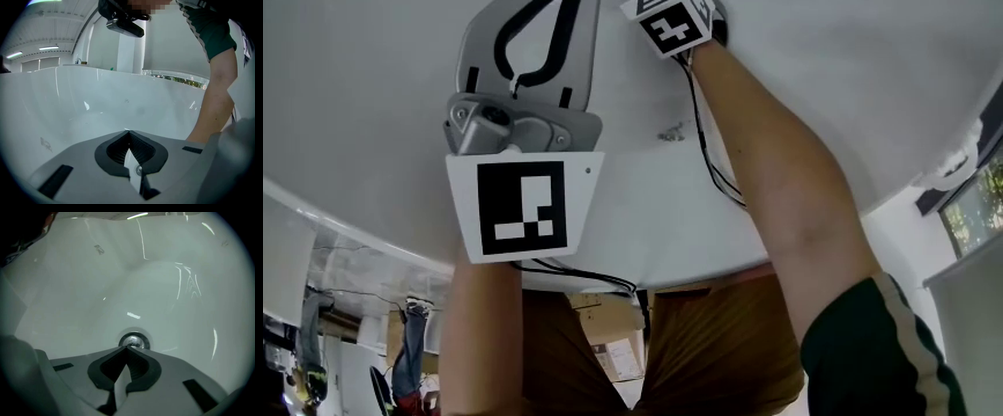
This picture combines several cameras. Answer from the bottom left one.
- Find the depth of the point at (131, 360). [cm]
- The point at (131, 360) sits about 8.6 centimetres away.
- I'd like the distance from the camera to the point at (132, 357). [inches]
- The camera is 3.4 inches from the point at (132, 357).
